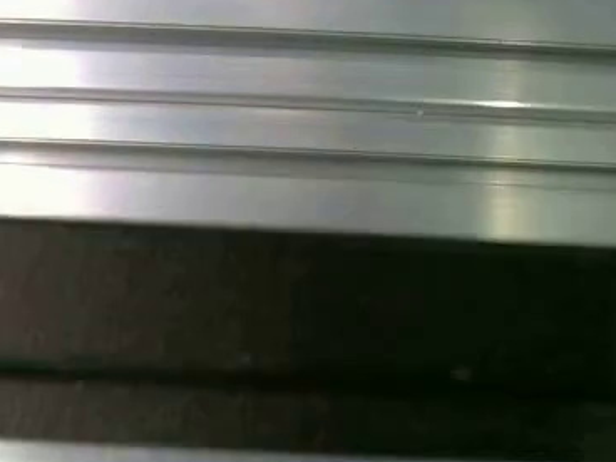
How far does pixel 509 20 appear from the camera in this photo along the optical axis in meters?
0.212

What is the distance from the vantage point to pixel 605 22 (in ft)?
0.698

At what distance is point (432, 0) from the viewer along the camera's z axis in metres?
0.212

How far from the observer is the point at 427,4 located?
0.694 feet

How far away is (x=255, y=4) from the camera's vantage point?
0.207m
